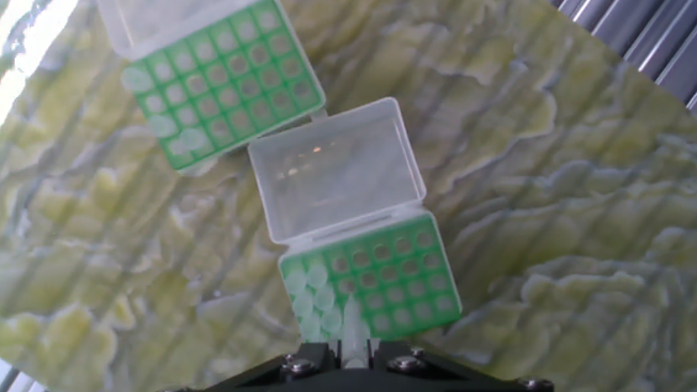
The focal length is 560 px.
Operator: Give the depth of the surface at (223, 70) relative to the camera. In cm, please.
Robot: 40.2
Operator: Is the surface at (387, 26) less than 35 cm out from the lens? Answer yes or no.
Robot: No.
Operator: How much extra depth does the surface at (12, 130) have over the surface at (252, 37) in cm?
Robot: 14.9
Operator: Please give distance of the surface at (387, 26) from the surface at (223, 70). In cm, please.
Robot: 18.9
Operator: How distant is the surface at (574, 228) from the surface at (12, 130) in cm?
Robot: 55.5
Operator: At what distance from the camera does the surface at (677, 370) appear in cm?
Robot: 56.5
